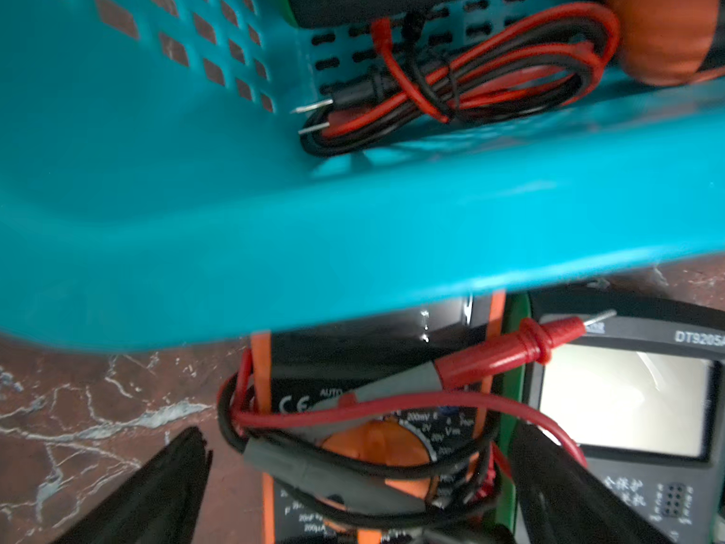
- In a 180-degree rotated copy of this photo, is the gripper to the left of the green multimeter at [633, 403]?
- no
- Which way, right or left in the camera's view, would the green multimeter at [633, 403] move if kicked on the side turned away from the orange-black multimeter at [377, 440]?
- left
